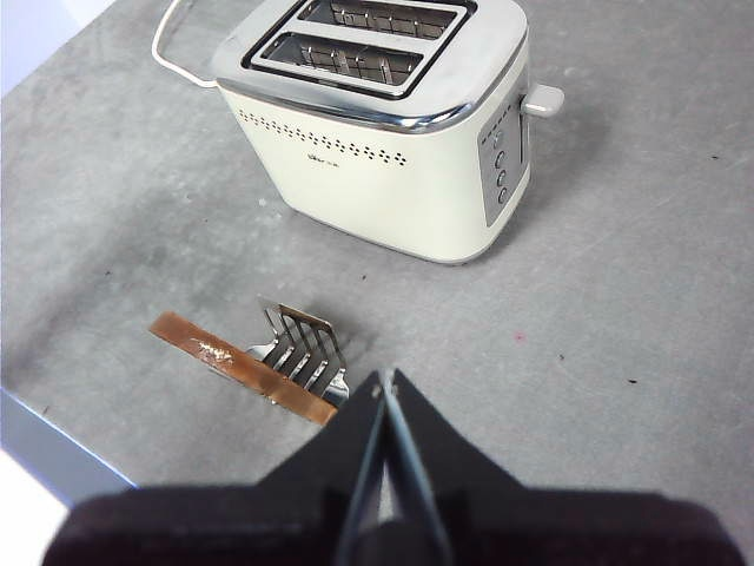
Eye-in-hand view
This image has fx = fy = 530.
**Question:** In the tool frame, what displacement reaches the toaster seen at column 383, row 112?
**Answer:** left 0.2 centimeters, up 4.8 centimeters, forward 27.1 centimeters

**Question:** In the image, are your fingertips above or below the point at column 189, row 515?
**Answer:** above

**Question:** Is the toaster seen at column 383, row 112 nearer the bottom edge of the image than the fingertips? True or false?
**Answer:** false

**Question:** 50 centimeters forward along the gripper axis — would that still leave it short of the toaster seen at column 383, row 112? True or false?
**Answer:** false

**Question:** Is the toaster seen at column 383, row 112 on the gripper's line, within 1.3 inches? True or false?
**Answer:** false

